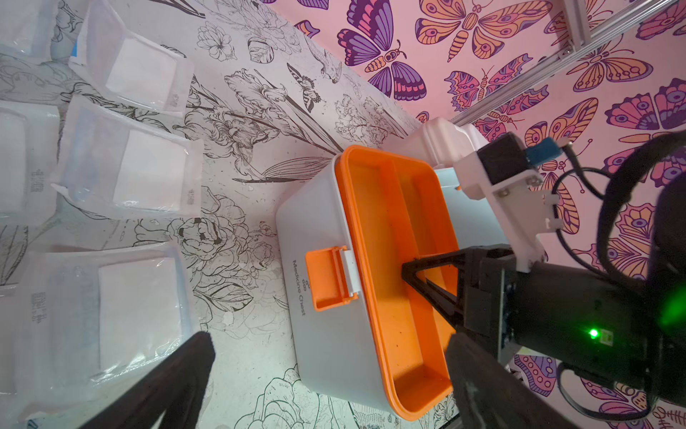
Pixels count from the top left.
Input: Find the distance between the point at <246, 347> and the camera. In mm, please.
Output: 241mm, roughly.
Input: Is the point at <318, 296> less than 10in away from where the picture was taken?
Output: Yes.
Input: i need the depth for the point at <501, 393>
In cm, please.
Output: The point at <501, 393> sits about 7.1cm away.
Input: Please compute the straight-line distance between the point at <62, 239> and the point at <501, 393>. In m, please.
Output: Around 0.283m.
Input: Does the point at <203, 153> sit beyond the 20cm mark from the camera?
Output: Yes.
